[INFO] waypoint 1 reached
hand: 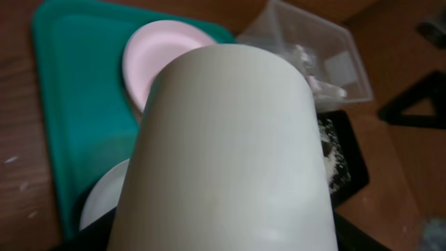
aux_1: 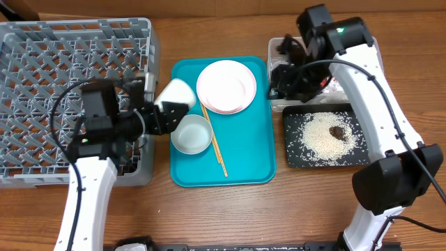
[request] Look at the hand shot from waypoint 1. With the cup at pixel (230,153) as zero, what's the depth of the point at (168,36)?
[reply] 27.5 centimeters more distance.
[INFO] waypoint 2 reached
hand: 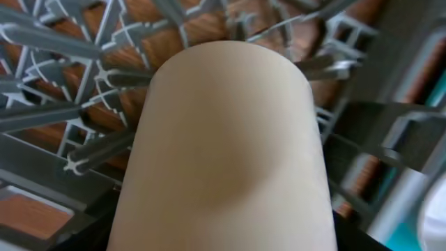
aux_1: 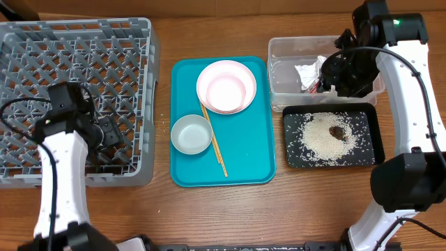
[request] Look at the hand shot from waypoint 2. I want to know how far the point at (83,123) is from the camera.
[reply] Roughly 19.4 centimeters.
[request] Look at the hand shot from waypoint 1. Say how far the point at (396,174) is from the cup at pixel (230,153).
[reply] The distance is about 95.2 centimeters.
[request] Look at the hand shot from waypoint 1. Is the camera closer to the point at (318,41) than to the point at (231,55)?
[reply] No.
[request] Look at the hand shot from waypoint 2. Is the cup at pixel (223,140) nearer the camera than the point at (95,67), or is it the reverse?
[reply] Going with the cup at pixel (223,140).
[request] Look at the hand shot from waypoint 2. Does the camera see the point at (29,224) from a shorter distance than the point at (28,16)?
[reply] No.
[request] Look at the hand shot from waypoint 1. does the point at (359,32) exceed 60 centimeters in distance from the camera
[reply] Yes.
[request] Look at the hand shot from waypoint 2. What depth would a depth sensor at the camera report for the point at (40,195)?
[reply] The depth is 15.9 centimeters.
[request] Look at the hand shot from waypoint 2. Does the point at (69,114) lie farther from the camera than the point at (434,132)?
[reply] Yes.
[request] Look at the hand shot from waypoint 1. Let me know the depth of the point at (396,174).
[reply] 78.1 centimeters or so.
